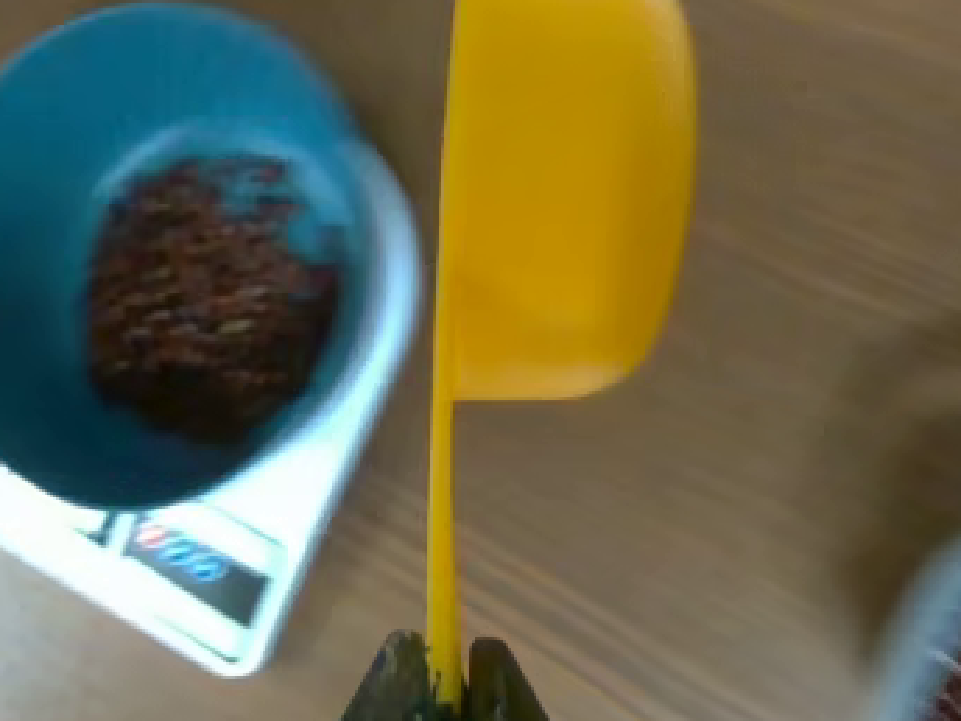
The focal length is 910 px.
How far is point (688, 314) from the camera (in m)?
0.35
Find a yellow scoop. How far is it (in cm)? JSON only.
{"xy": [568, 135], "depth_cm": 10.5}
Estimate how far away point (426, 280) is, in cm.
38.3
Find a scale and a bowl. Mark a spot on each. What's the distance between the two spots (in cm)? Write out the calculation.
Scale: pixel (191, 568), depth ≈ 37.2 cm
Bowl: pixel (160, 82), depth ≈ 33.4 cm
Offset across the image ≈ 18.9 cm
Depth offset = 37.2 − 33.4 = 3.8 cm
Straight-line distance = √(offset across the image² + depth offset²) = √(18.9² + 3.8²) = 19.3 cm
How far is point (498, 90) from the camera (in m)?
0.10
